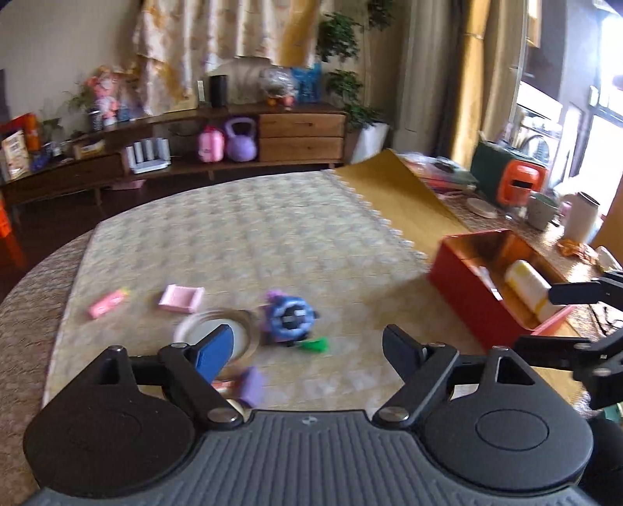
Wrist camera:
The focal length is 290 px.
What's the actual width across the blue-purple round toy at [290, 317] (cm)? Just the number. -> 5.0
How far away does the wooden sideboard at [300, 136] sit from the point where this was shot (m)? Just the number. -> 1.591
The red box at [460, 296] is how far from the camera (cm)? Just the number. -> 32.9
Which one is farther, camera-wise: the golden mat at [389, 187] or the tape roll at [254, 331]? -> golden mat
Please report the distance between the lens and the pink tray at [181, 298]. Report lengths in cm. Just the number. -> 33.1
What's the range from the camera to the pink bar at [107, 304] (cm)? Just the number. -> 30.3
